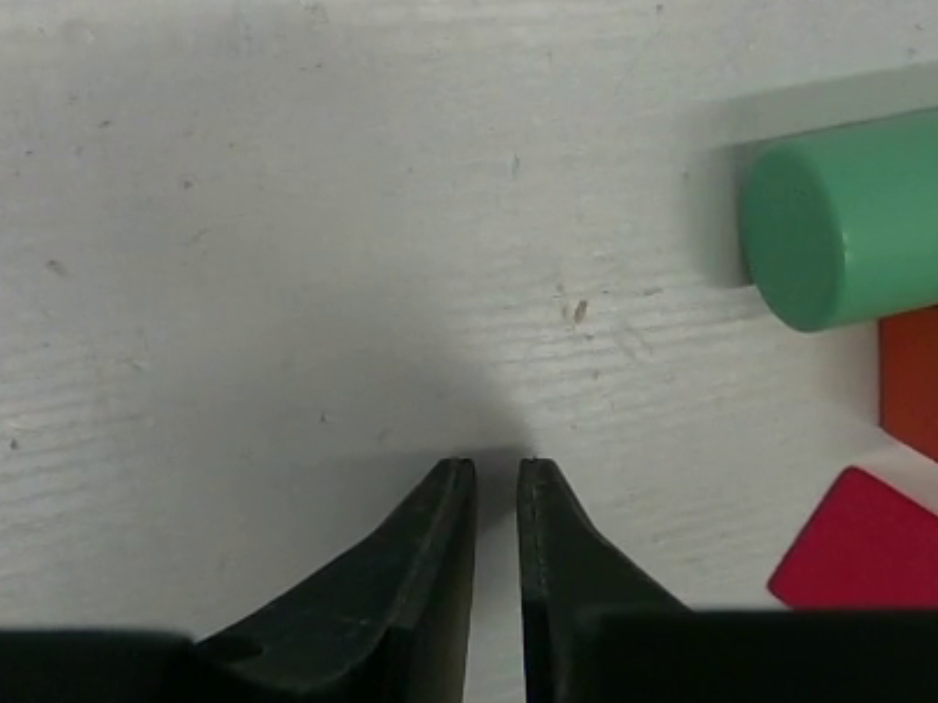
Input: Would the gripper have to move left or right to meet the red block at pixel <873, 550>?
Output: right
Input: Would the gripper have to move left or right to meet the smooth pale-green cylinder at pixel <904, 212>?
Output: right
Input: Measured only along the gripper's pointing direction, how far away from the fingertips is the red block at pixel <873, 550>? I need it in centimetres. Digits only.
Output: 1.6
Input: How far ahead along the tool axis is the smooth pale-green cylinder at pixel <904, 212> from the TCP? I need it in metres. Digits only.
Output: 0.020
